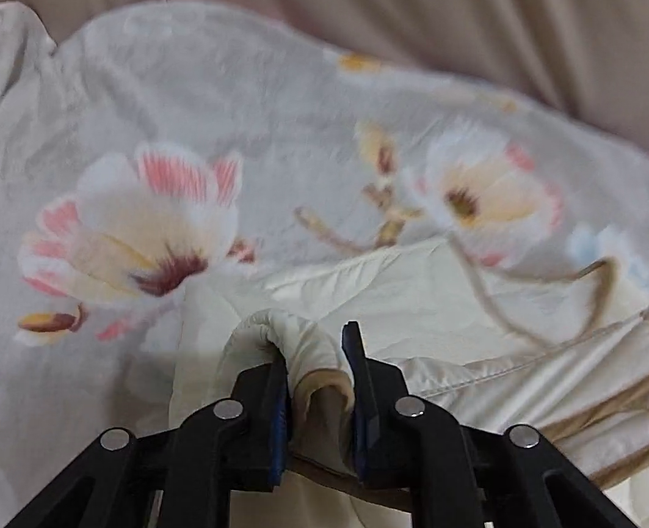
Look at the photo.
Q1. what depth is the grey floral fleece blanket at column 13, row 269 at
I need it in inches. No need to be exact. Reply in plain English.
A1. 9 inches from the camera.

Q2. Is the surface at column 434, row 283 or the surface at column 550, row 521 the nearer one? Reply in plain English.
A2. The nearer one is the surface at column 550, row 521.

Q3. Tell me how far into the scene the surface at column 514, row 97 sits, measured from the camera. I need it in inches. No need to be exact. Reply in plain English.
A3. It's roughly 17 inches from the lens.

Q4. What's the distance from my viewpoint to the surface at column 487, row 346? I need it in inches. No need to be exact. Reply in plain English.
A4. Close to 10 inches.

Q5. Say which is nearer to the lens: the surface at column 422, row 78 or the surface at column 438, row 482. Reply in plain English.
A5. The surface at column 438, row 482 is the nearer one.

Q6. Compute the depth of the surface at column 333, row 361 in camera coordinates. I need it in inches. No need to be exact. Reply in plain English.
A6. It's about 4 inches away.

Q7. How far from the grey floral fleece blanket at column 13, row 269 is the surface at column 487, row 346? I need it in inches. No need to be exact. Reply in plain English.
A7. It's about 14 inches.

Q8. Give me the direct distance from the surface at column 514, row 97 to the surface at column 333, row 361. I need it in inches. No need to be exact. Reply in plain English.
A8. The distance is about 20 inches.

